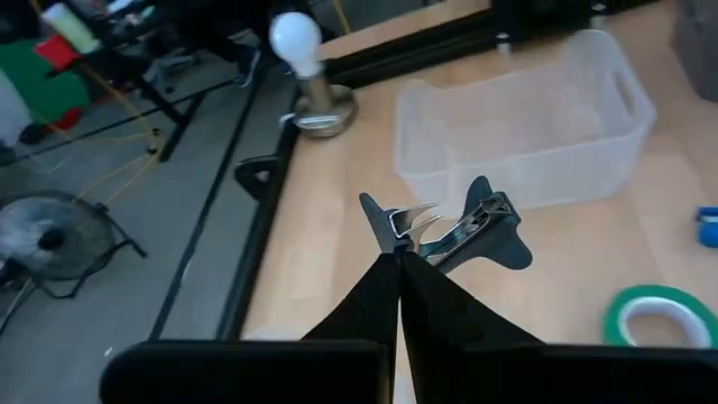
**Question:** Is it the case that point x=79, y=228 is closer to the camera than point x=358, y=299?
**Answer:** no

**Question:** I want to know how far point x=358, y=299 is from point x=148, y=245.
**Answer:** 2.3 m

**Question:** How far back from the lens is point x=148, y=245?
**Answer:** 2.1 m

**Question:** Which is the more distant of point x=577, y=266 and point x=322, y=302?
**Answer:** point x=322, y=302

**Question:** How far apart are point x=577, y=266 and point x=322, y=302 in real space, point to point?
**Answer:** 0.2 m

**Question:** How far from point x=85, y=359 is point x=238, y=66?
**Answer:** 2.0 m

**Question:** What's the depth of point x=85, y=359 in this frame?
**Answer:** 1.7 m

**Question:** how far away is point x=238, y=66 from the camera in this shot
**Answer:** 2.6 m

